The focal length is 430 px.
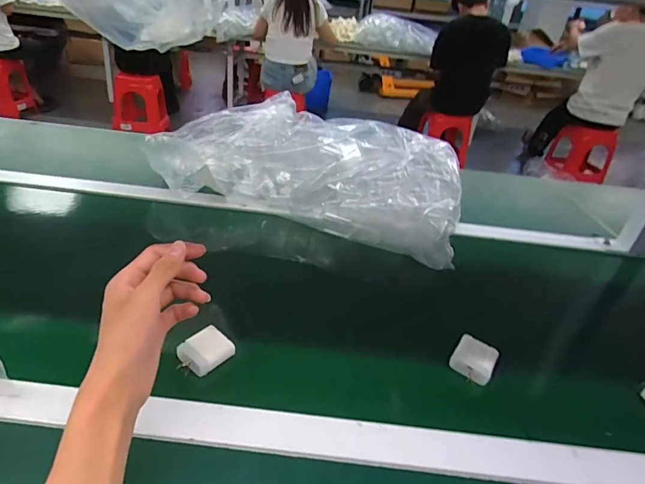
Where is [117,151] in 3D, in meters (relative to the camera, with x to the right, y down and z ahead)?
(-0.470, -0.206, 0.946)

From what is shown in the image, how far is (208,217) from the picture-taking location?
791 millimetres

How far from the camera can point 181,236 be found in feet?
2.661

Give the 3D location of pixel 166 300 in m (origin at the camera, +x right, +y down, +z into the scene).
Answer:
(-0.148, 0.055, 0.395)

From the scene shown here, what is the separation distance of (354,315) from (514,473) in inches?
11.39

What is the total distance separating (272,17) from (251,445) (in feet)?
8.561

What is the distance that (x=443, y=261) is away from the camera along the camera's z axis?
0.664 meters

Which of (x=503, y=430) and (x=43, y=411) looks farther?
(x=503, y=430)

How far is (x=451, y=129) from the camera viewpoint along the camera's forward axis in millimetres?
2788

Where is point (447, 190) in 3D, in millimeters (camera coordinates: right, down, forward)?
(218, -91, 773)

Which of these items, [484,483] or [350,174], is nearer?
[484,483]

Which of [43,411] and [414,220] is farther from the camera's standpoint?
[414,220]

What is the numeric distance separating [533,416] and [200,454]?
35.0 cm

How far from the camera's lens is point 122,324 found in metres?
0.315

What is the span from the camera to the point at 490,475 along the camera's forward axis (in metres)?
0.395

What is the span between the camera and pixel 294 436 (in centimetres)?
40.1

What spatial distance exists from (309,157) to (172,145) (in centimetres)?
25.3

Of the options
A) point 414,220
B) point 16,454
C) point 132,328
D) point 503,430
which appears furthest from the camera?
point 414,220

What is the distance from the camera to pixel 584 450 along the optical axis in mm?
425

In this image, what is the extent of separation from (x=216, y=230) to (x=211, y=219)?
24 millimetres

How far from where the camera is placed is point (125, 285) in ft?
1.117

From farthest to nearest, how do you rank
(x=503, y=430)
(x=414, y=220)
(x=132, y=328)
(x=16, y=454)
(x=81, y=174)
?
(x=81, y=174) > (x=414, y=220) > (x=503, y=430) > (x=16, y=454) > (x=132, y=328)

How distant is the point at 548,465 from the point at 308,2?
103.29 inches
